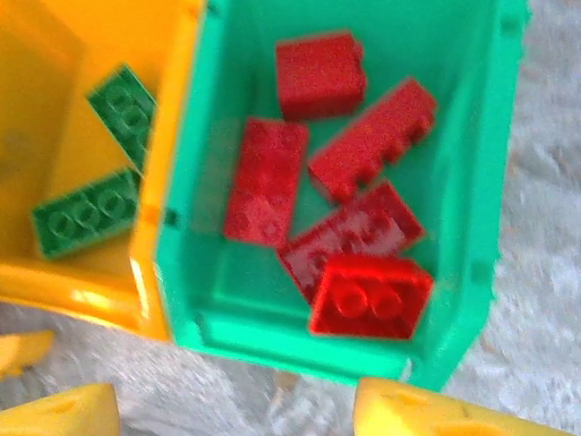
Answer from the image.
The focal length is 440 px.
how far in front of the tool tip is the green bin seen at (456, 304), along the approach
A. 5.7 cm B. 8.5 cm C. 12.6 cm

A

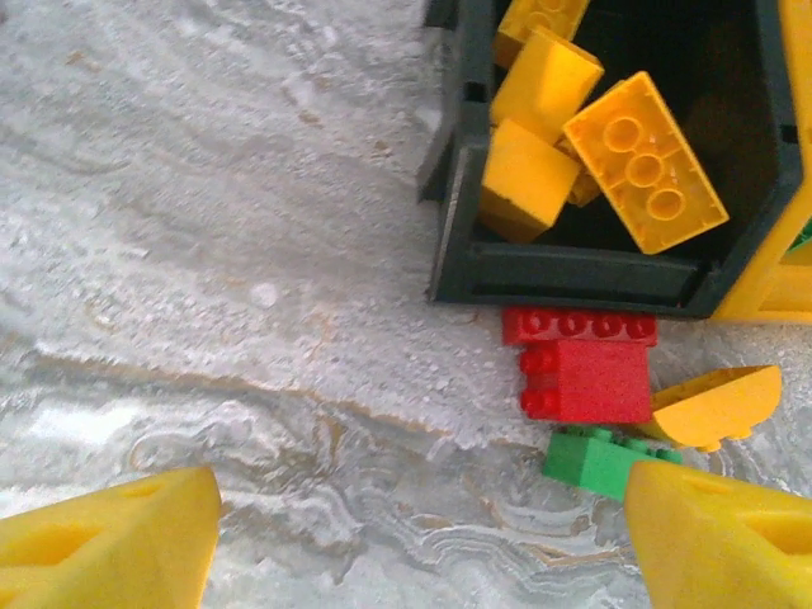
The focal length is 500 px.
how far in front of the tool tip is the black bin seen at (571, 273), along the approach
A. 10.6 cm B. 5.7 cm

A

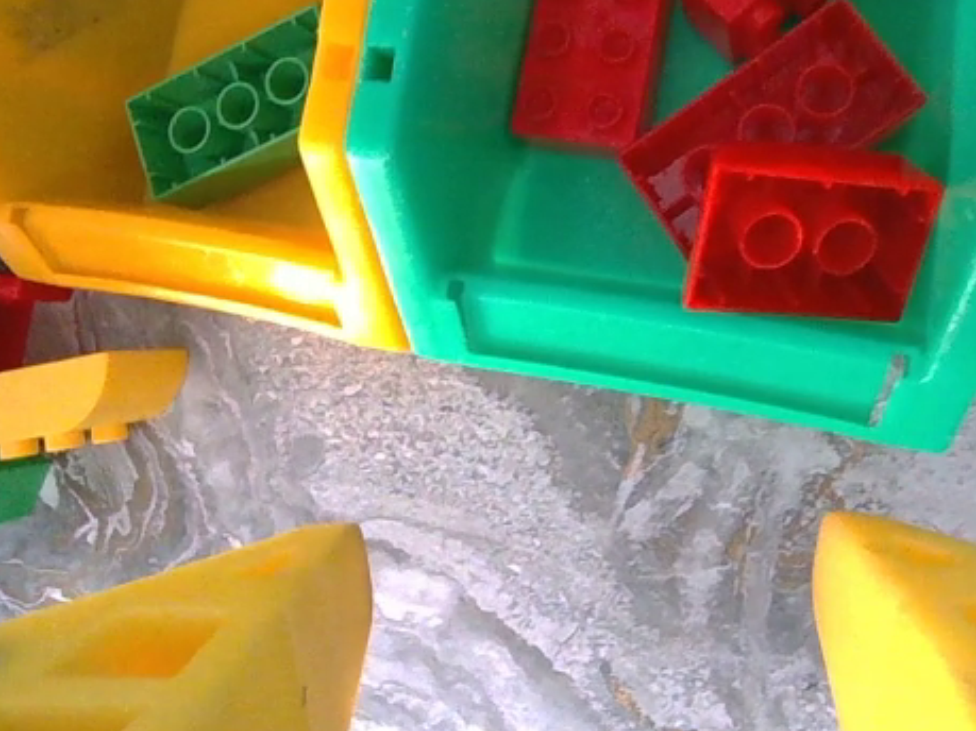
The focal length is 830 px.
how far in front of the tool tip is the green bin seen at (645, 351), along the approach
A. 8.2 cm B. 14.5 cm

A

